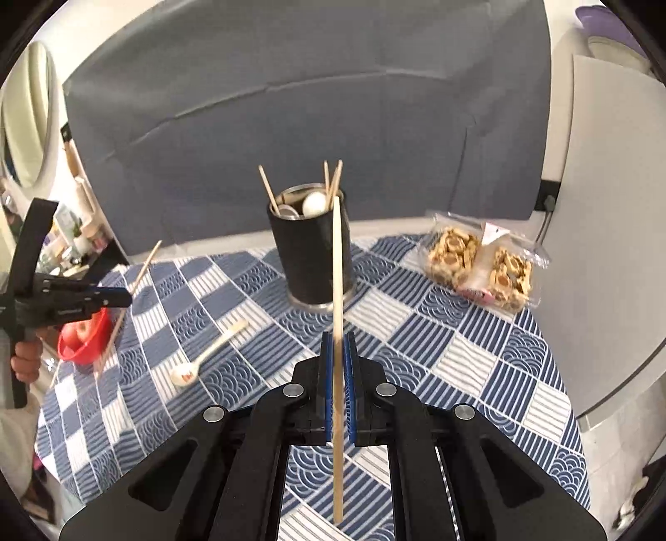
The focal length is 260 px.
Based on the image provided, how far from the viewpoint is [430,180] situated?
1.560 feet

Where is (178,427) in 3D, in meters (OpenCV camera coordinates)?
(-0.210, 0.205, 0.257)

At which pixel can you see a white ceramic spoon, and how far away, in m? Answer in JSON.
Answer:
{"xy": [208, 354], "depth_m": 0.338}

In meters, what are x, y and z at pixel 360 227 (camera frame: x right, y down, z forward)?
(0.061, -0.108, 0.553)

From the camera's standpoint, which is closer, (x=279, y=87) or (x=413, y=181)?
(x=279, y=87)

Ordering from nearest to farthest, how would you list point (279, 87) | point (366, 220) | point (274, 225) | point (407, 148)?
1. point (274, 225)
2. point (279, 87)
3. point (407, 148)
4. point (366, 220)

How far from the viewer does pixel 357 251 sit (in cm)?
48.9

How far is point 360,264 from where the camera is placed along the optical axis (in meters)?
0.463

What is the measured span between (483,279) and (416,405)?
1.162 feet

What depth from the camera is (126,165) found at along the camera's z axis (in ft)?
1.396

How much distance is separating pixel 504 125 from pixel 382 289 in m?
0.430

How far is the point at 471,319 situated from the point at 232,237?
53.1cm

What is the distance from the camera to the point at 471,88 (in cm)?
32.8

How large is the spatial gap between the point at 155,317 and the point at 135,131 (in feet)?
1.367

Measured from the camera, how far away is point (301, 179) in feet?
1.585

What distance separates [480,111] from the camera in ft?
1.175

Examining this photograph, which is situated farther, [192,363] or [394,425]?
[192,363]

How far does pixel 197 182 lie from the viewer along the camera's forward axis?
1.566 feet

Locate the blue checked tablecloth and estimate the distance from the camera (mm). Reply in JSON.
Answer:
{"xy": [437, 354], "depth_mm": 312}
